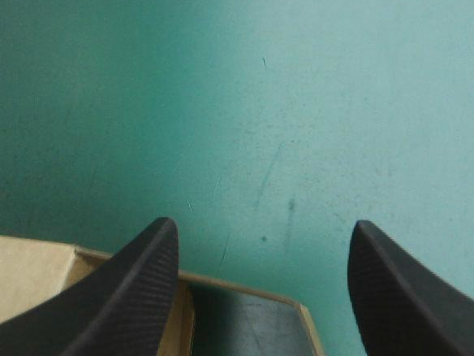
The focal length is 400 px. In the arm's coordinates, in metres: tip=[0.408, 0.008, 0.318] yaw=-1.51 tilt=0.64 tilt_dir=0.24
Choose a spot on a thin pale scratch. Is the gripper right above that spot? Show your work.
Thin pale scratch: at (277, 154)
Where the gripper would land: (293, 252)
Gap right in the picture ~ -0.015 m
Gap up in the picture ~ 0.087 m
Picture right, in the arm's axes = (cos(yaw), sin(yaw)) = (cos(-1.51), sin(-1.51)) = (0.061, -0.998)
Picture up, in the arm's axes = (-sin(yaw), cos(yaw)) = (0.998, 0.061)
Move = gap right * picture right + gap up * picture up = -0.015 * (0.061, -0.998) + 0.087 * (0.998, 0.061) = (0.086, 0.020) m
New position = tip + move = (0.408, 0.008) + (0.086, 0.020) = (0.494, 0.028) m
Length of the move = sqrt(0.086**2 + 0.020**2) = 0.088 m
Lined up (within 0.02 m)? 0.088 >= 0.02, so no
